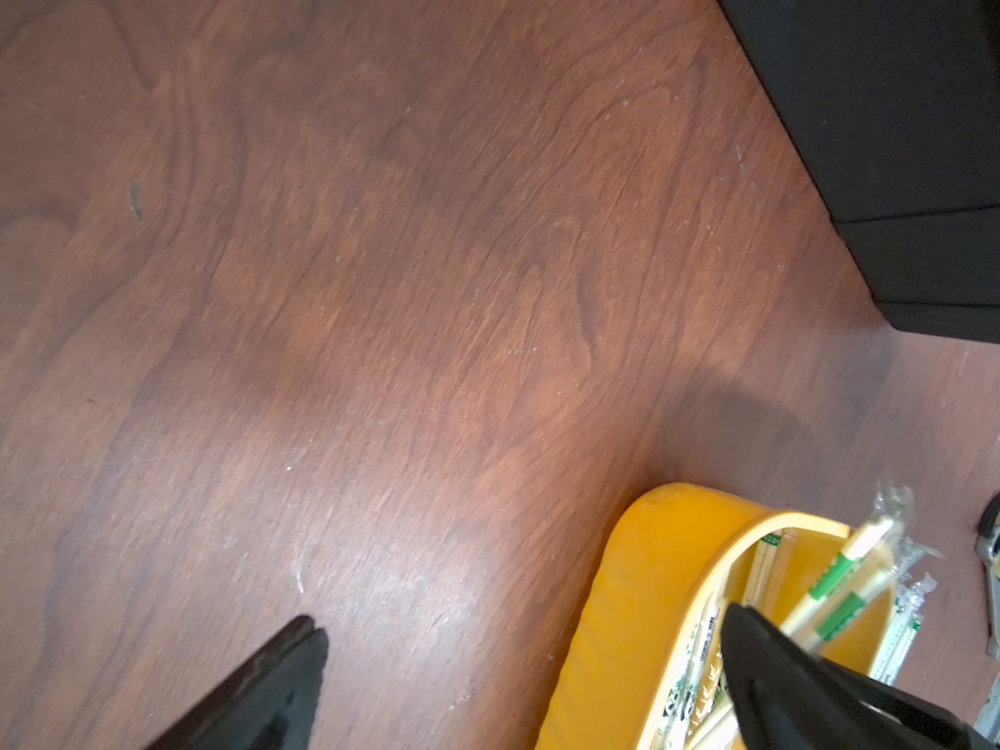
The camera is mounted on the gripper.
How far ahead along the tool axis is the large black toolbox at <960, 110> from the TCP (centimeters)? 12.1 cm
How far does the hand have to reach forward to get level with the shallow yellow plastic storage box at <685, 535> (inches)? 2.5 in
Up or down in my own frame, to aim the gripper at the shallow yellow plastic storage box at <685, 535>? down
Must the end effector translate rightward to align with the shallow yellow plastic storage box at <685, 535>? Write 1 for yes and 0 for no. 1
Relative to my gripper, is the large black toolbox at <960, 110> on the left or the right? right
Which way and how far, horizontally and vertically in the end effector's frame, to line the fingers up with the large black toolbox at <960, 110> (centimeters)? right: 16.2 cm and up: 10.2 cm
